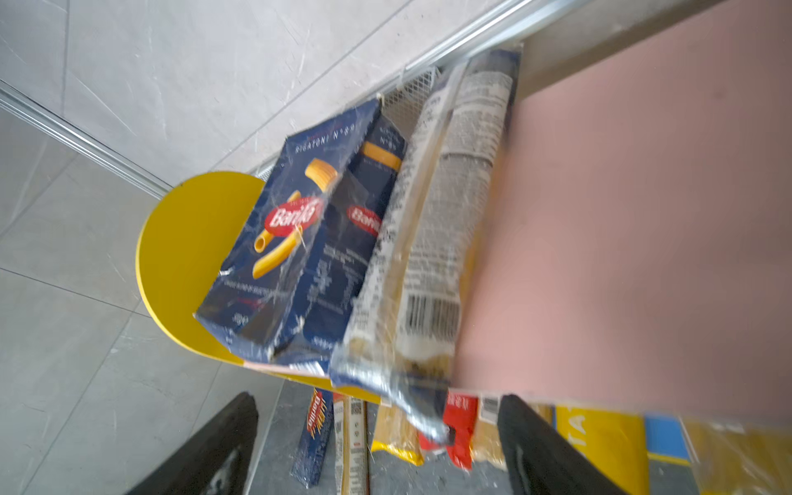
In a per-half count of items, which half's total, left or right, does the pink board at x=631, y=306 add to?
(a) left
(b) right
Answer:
b
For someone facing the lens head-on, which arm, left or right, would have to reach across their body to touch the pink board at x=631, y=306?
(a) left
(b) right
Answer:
b
